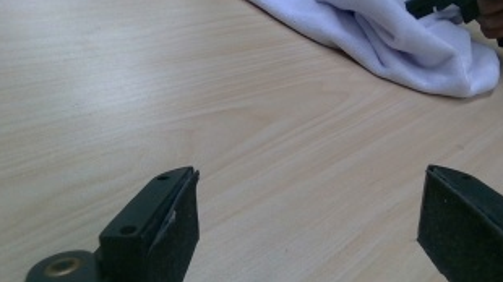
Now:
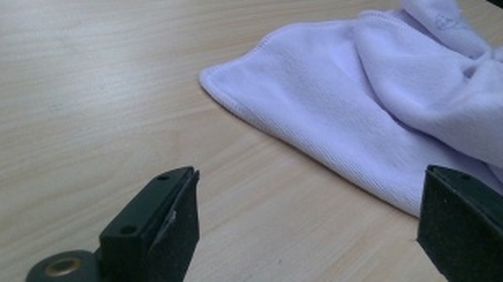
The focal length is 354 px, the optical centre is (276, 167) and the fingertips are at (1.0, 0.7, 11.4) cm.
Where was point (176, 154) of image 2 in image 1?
[189, 150]
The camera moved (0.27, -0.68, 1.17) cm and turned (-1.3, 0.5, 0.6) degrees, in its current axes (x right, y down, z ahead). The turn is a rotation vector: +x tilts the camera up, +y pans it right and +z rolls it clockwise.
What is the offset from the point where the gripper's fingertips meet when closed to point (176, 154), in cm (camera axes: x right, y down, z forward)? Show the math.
In image 1: (189, 150)
Lens distortion: small
Corrected for the turn = (189, 150) rotated by (1.3, -0.5, -0.6) degrees = (185, 143)
Parallax in y = 143 - 154 = -11 px
Pixels from centre = 143 - 167 = -24 px
Depth = (focal length · move down - pixels from centre · move ahead) / parallax = (354 · (-0.68) - (-24) · 1.17) / (-11) = (-240.72 - (-28.08)) / (-11) = -212.64 / (-11) = 19.3 cm
Right of the camera = (x - centre x) · depth / focal length = (176 - 276) · 19.3 / 354 = -5.5 cm
Down from the camera = (y - centre y) · depth / focal length = (154 - 167) · 19.3 / 354 = -0.7 cm
Offset = (right, down, depth) - fingertips = (-5.5, -0.7, 19.3) - (1.0, 0.7, 11.4) = (-6.5, -1.4, 7.9) cm
If I closed now, would that point be between the fingertips? no
